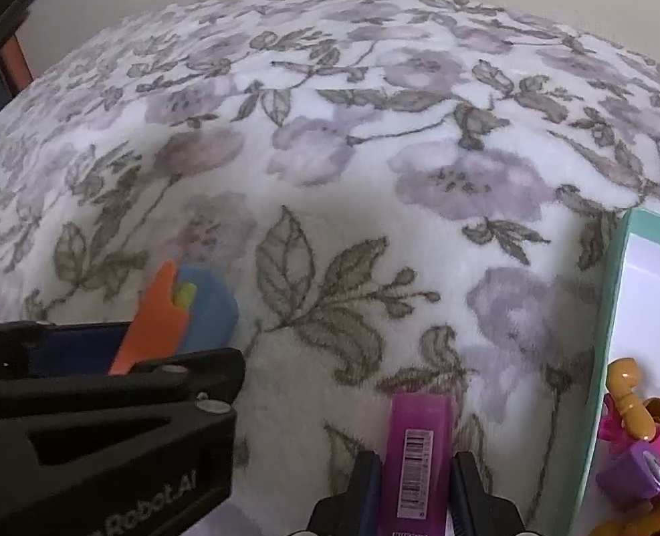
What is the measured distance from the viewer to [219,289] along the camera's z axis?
0.473 feet

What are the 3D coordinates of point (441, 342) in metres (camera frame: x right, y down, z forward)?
(0.039, 0.026, 0.137)

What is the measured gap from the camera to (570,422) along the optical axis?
11.1 cm

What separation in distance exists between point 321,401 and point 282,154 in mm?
136

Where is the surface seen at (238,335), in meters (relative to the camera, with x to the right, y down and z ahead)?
(-0.035, 0.024, 0.153)

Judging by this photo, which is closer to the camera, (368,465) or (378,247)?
(368,465)

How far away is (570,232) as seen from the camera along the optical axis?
15.7cm

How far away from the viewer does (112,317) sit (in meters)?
0.17

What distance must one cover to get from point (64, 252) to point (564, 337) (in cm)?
25.7

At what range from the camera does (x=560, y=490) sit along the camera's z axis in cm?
9.9

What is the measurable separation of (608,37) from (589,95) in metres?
0.17

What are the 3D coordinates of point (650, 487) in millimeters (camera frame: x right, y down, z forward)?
(82, 54, 70)

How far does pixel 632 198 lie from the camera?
0.16 metres

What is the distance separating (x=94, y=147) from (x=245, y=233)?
0.630ft

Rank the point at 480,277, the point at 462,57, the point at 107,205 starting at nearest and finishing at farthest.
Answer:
the point at 480,277, the point at 107,205, the point at 462,57

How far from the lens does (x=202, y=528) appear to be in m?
0.11

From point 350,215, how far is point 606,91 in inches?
8.60

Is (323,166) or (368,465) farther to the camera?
(323,166)

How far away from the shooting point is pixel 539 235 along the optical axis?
0.519ft

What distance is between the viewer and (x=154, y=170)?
0.23 meters

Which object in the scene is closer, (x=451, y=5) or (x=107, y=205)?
(x=107, y=205)

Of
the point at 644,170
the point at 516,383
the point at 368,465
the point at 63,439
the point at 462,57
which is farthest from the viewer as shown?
the point at 462,57

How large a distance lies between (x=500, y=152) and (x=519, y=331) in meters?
0.10
